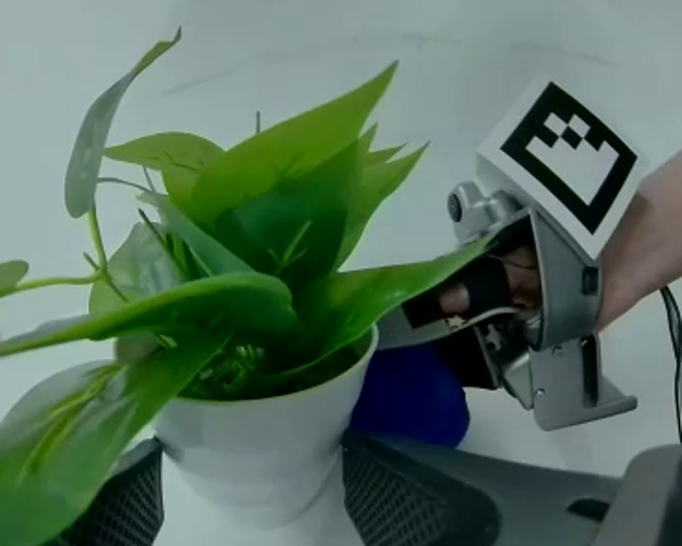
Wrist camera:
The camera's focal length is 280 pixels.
(1) Let me know the depth of the surface at 231,54. A rough figure will do. Tell me briefly.
Solution: Close to 11 in.
(2) Let me know the depth of the surface at 50,130. A rough figure will do. Tell me briefly.
Solution: Close to 13 in.
(3) Let me know the depth of the surface at 133,174. A rough figure will do. Tell me briefly.
Solution: Close to 13 in.
(4) Let me know the depth of the surface at 220,128. A rough figure will do. Tell me briefly.
Solution: Close to 12 in.
(5) Let me know the depth of the surface at 39,248. A rough figure will do. Tell me briefly.
Solution: Close to 15 in.
